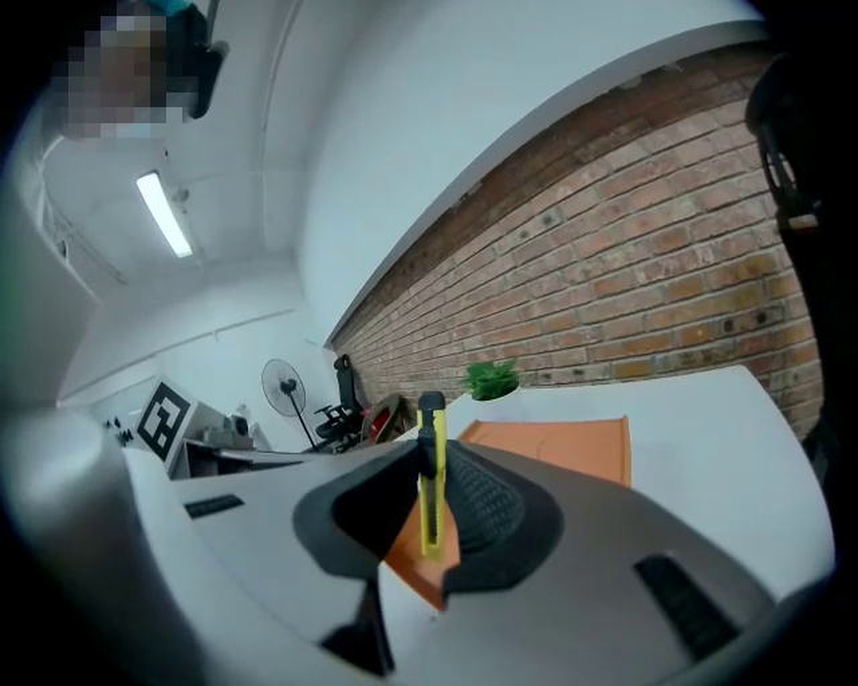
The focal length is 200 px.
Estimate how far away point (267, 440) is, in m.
2.217
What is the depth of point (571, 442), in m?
0.208
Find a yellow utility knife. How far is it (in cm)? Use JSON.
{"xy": [431, 406], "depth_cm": 12.2}
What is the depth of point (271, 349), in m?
2.484
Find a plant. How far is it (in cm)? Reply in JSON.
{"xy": [489, 379], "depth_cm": 38.4}
